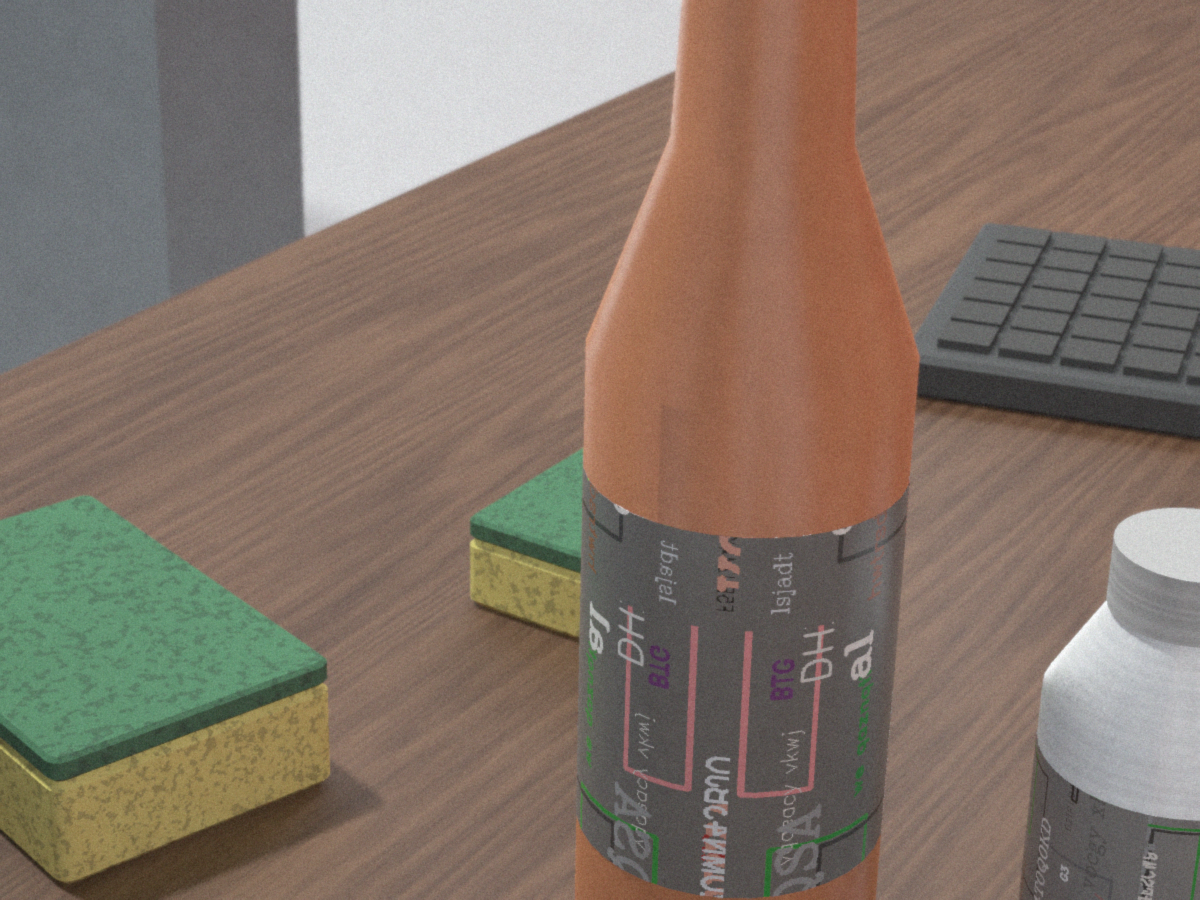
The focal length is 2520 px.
[INFO] distance camera to the point at (468, 279): 86 centimetres
[INFO] deeper object, the point at (923, 387) vs the sponge seen at (138, 694): the point at (923, 387)
[INFO] distance from camera to the point at (725, 563): 44 centimetres
[INFO] Distance (the sponge seen at (138, 694), the point at (468, 279)): 34 centimetres
